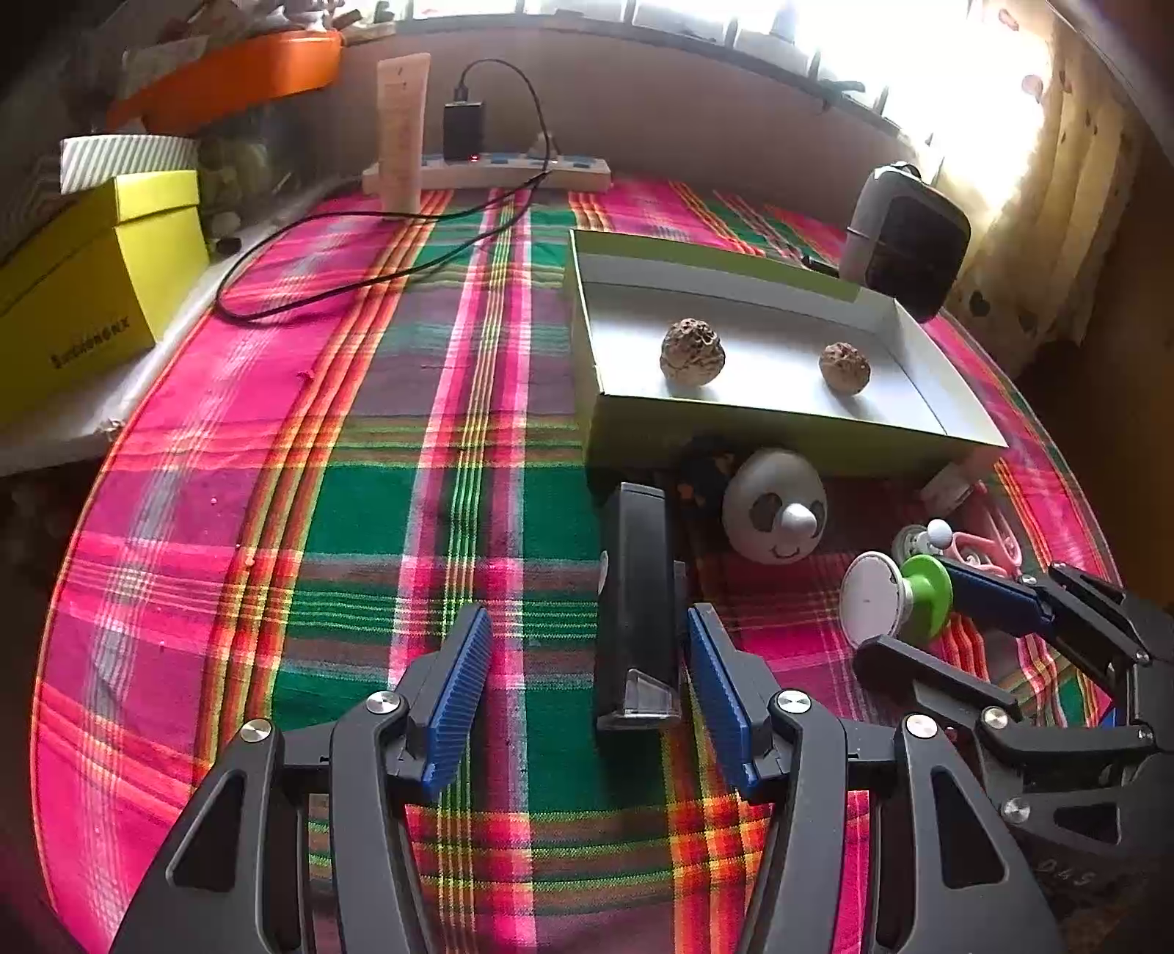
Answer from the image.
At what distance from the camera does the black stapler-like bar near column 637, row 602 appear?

10.9 centimetres.

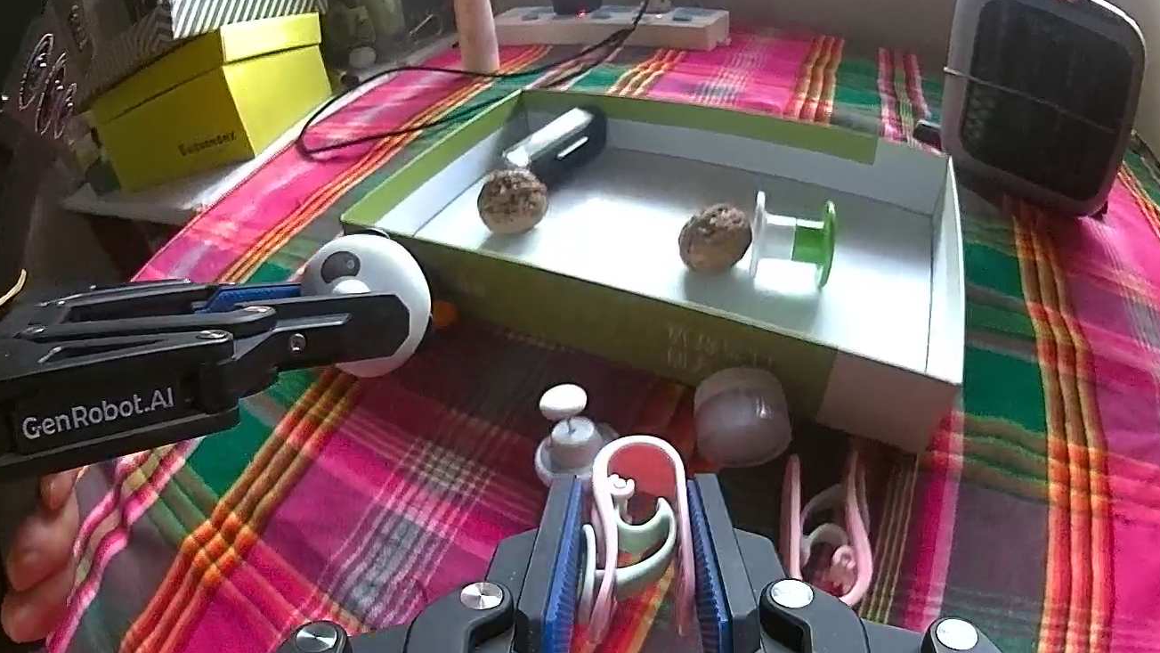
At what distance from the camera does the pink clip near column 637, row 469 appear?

12.5 centimetres.

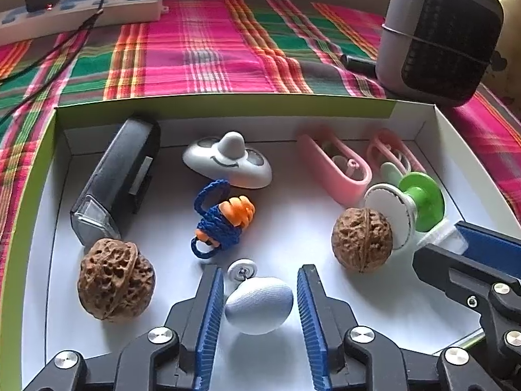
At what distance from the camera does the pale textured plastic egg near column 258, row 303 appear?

10.2 centimetres.

